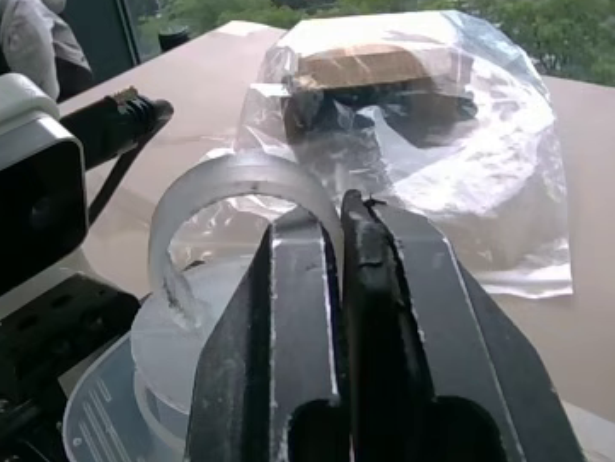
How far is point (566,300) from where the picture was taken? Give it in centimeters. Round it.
about 37 cm
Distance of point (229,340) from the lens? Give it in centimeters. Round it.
about 7 cm
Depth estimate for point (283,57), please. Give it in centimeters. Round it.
about 52 cm
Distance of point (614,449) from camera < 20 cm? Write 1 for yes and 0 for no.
0
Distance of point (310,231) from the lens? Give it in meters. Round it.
about 0.08 m
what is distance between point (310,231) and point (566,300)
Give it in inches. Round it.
about 13 in
